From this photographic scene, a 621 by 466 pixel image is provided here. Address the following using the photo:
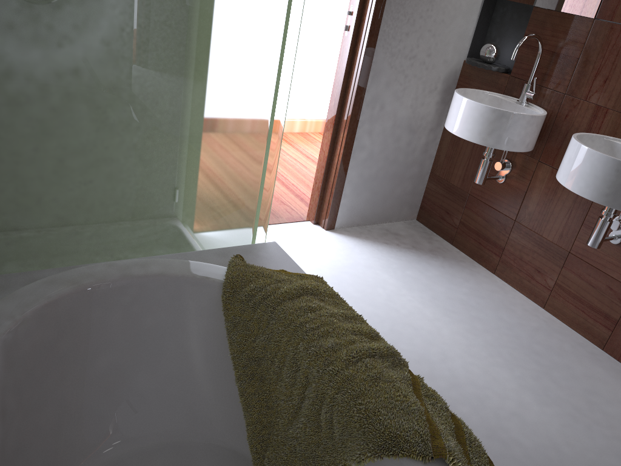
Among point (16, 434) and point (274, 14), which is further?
point (274, 14)

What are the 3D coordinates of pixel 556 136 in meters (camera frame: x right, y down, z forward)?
(1.12, -0.44, 2.45)

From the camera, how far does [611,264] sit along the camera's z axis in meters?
2.29

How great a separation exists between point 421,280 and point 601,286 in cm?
78

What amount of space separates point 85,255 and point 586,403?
1.83 meters

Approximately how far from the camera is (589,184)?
191 centimetres

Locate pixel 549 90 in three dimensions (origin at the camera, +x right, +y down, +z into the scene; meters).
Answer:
(1.09, -0.65, 2.45)

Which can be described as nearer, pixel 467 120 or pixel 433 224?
pixel 467 120

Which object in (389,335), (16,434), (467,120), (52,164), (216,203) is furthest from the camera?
(467,120)

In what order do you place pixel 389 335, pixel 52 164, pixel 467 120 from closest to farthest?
1. pixel 52 164
2. pixel 389 335
3. pixel 467 120

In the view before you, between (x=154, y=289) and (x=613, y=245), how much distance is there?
1903 mm

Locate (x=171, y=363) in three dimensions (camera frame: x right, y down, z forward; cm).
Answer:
(-38, 36, 147)

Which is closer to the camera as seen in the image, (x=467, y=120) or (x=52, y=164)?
(x=52, y=164)

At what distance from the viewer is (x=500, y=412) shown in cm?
189

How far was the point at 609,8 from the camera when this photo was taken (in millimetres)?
2196

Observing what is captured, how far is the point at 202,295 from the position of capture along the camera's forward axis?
4.71ft

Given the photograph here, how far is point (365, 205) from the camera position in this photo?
2989 mm

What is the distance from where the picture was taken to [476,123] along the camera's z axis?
2.32 metres

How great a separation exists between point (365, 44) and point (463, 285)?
1245 mm

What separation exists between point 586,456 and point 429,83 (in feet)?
6.07

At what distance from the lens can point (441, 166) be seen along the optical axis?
3055 mm

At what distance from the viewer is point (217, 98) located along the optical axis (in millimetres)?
1427

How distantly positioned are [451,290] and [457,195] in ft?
2.08
